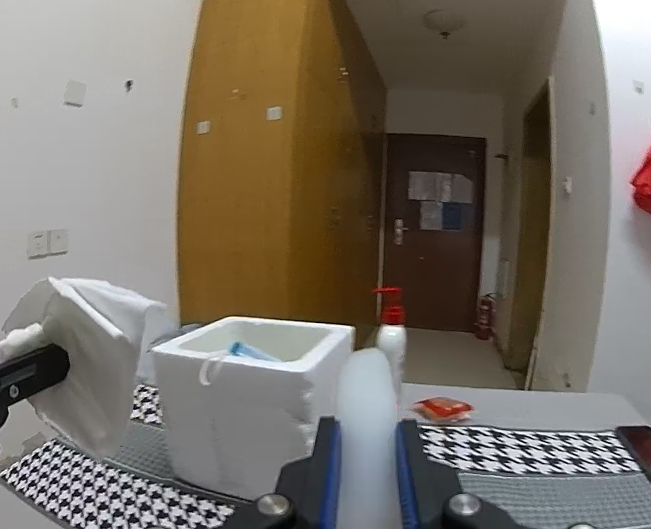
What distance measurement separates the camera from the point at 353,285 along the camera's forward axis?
9.454 ft

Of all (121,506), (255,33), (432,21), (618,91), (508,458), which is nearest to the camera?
(121,506)

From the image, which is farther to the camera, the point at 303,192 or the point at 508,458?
the point at 303,192

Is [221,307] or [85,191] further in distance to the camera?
[221,307]

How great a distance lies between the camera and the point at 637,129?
110.1 cm

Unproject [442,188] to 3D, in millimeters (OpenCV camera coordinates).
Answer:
(1157, -797, 3836)

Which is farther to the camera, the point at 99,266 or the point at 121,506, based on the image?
the point at 99,266

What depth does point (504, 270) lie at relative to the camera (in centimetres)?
327.1

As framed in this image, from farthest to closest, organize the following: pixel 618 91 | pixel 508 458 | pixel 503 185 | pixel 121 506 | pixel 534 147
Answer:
1. pixel 503 185
2. pixel 534 147
3. pixel 618 91
4. pixel 508 458
5. pixel 121 506

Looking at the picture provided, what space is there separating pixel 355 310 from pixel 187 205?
167.4 cm

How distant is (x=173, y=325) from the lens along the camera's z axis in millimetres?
1783

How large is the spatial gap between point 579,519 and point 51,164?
5.082ft

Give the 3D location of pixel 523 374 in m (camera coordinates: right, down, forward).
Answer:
(1.480, 0.793, 2.596)

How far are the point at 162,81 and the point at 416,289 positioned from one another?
3.14 m

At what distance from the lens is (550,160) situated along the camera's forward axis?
7.057 ft

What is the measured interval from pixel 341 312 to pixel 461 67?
2436 mm

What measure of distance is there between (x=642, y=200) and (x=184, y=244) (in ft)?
6.36

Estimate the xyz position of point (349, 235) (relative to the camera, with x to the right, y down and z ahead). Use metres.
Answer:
(0.160, -0.194, 2.661)

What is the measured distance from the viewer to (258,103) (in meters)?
1.63

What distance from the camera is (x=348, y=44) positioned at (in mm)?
2318

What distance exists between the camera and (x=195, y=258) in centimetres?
178.0

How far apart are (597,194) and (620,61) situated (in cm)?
59.6

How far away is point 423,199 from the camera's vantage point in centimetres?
389.6
